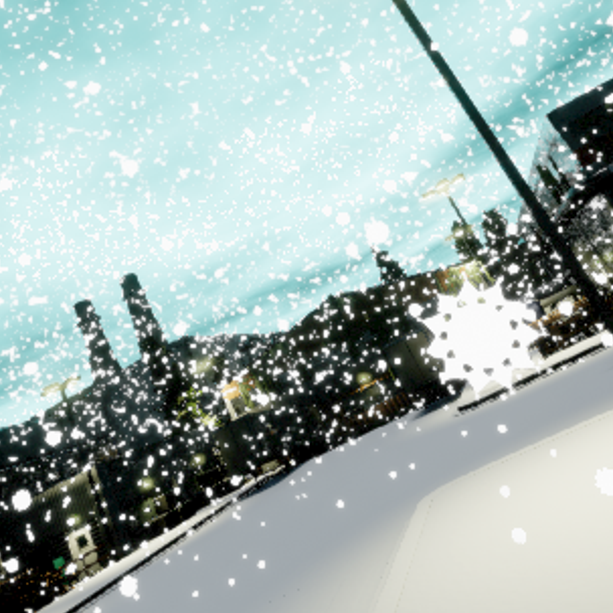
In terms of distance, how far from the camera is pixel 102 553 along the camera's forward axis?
38.2 m

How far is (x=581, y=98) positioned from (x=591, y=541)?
1265 inches

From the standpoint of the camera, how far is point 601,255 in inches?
1770

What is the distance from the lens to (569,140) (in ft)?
115

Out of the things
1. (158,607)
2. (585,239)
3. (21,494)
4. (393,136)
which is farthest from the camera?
(585,239)

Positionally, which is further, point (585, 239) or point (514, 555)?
point (585, 239)

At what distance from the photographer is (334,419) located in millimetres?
54820

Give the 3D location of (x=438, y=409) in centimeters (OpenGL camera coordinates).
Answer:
(704, -516, -3868)

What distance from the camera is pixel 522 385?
2940cm

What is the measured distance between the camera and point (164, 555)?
32088 millimetres

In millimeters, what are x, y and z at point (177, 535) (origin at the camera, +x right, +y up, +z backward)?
(-6805, -11104, -35578)

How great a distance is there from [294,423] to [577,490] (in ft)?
130

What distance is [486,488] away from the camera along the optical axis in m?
13.3

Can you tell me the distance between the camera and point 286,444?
4588 cm

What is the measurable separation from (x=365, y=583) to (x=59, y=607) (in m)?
21.1

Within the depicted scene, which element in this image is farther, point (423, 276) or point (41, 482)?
point (423, 276)

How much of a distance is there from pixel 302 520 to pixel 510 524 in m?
12.9

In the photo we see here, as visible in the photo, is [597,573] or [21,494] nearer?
[21,494]

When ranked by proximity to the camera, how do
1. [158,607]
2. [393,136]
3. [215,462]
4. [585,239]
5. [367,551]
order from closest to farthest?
1. [393,136]
2. [367,551]
3. [158,607]
4. [585,239]
5. [215,462]

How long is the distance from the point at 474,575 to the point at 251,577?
9465 millimetres

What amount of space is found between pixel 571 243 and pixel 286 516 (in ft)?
121

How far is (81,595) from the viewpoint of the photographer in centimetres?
2901

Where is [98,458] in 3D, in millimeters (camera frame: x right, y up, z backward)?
(-16588, -11300, -52996)
